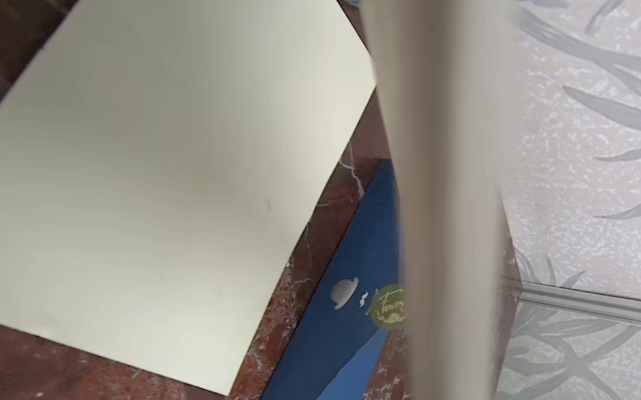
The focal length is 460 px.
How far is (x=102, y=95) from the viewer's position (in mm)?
198

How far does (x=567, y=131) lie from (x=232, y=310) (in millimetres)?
473

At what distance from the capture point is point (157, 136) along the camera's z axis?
21.5 centimetres

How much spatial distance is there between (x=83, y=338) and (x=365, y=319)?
0.138 meters

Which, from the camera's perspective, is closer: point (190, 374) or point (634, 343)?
point (190, 374)

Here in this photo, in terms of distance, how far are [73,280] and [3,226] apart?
0.088 ft

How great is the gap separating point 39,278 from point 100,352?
0.035 meters

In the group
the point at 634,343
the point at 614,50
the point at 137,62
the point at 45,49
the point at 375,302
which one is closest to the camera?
the point at 45,49

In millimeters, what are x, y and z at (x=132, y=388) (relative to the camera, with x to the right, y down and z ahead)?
(-76, 76, 212)

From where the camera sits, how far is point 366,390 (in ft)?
1.184

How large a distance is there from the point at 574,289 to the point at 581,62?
49.9 centimetres

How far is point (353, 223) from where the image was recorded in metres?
0.328

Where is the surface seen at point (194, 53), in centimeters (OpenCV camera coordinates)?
(-4.8, -5.6, 22.5)

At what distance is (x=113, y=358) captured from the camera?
203 mm

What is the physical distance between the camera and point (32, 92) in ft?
0.596

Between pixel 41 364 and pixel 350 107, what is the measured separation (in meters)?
0.210

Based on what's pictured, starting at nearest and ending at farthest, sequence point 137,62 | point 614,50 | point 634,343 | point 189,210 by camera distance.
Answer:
point 137,62 → point 189,210 → point 614,50 → point 634,343

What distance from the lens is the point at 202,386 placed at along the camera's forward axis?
0.239 metres

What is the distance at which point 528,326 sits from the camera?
0.829 metres

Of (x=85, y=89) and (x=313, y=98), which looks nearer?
(x=85, y=89)

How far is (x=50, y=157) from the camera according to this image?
186 mm

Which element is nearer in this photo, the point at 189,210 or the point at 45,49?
the point at 45,49

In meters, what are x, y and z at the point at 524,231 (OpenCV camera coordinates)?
(0.348, 0.046, 0.730)
